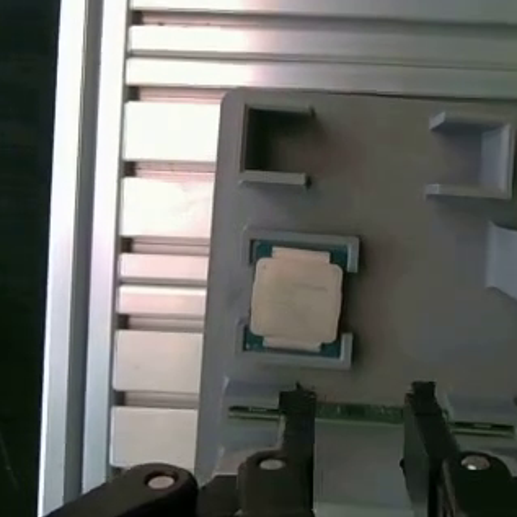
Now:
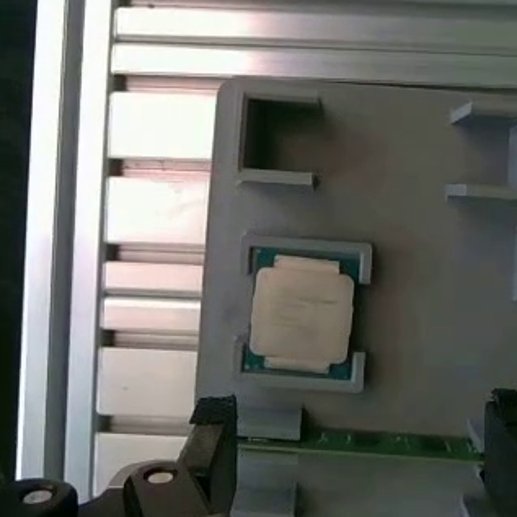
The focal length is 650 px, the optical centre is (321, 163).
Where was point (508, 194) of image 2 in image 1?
[476, 193]
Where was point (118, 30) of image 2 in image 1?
[131, 45]
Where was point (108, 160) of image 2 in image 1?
[123, 163]
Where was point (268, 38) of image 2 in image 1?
[268, 53]
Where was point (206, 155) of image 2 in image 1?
[211, 158]
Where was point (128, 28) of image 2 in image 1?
[140, 44]
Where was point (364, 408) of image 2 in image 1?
[352, 383]
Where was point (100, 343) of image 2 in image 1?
[116, 326]
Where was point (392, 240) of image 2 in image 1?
[376, 233]
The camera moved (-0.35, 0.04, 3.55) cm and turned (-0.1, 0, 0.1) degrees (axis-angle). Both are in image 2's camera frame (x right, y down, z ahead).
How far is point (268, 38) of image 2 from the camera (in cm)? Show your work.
Match in image 1: (268, 53)
Lens distortion: small
With the camera's turn undone = (268, 53) rotated by (0.1, 0, -0.1) degrees = (268, 52)
Shift in y = 52 - 38 = 14 px
Pixels from centre = 52 - 163 = -111 px
Depth = (focal length * move down - pixels from centre * move ahead) / shift = (650 * 0.04 - (-111) * 3.55) / 14 = (26 - (-394.05)) / 14 = 420.05 / 14 = 30.0 cm
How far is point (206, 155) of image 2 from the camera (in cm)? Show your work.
Match in image 1: (211, 158)
Lens distortion: small
With the camera's turn undone = (211, 158) rotated by (0.1, 0, -0.1) degrees = (211, 157)
Shift in x = 211 - 206 = 5 px, too small to triangulate
Depth by eye ~ 30.4 cm
